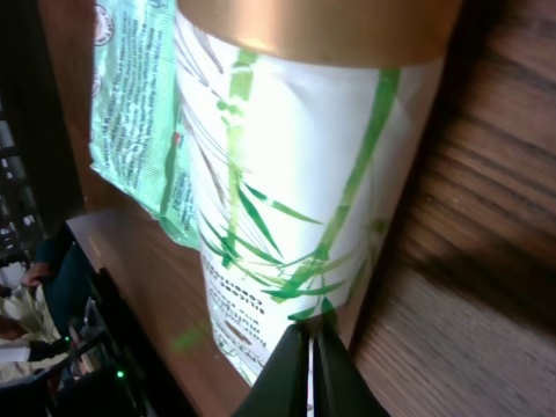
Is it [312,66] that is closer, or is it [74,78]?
[312,66]

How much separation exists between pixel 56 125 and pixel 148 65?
330mm

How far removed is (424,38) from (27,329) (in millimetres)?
2097

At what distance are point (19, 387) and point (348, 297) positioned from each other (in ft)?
1.292

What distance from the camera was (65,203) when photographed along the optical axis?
44.5 centimetres

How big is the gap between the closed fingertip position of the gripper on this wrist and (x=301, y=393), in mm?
26

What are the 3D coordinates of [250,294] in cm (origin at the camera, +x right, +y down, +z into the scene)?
(-0.6, 2.1, 9.3)

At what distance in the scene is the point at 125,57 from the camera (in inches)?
4.89

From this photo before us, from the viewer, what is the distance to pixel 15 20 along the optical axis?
0.326 meters

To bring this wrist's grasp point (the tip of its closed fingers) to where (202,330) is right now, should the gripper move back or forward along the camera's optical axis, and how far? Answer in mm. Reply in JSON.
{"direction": "forward", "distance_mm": 165}

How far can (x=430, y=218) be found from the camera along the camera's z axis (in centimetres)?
9.1

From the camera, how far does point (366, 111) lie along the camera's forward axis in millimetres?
61

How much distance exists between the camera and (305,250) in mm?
78

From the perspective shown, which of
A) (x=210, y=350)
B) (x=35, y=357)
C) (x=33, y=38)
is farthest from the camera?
(x=35, y=357)

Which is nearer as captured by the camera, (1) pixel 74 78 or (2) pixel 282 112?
(2) pixel 282 112

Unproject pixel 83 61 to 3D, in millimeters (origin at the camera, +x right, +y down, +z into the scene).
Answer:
(-136, -104, 276)

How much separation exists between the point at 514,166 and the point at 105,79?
131 mm

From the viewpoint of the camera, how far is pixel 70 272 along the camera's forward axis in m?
1.550

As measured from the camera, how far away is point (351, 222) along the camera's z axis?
75 millimetres

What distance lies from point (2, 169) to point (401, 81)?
0.424m

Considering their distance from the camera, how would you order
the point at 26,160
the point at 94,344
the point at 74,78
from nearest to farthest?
the point at 74,78, the point at 26,160, the point at 94,344

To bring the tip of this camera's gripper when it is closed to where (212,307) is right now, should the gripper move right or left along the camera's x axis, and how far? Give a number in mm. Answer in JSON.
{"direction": "left", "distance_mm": 29}

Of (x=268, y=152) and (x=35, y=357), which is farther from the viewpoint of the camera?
(x=35, y=357)

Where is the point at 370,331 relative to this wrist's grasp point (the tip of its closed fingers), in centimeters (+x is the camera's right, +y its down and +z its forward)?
(2.3, 0.7, 2.8)

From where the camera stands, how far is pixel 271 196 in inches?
2.87

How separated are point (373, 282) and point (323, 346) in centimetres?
4.2

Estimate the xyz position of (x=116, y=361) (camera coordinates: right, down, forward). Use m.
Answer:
(-0.163, 0.156, 0.397)
